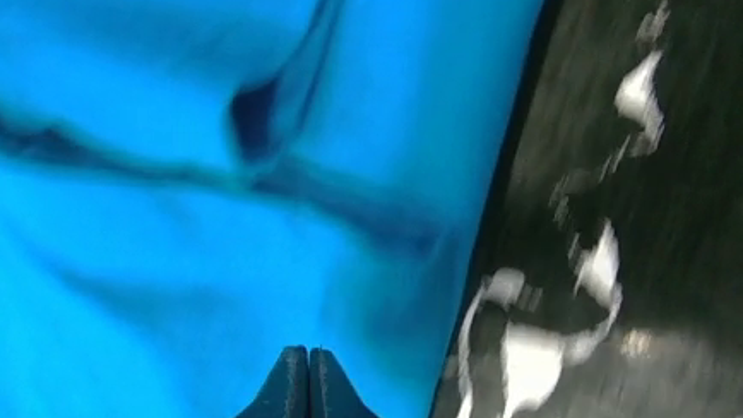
[request] Left of the end effector or right of it, where's the blue cloth at <173, 110>?
[reply] left
[request] From the tips of the fingers, how far forward along the approach axis is the blue cloth at <173, 110>?
[reply] 4.4 centimeters
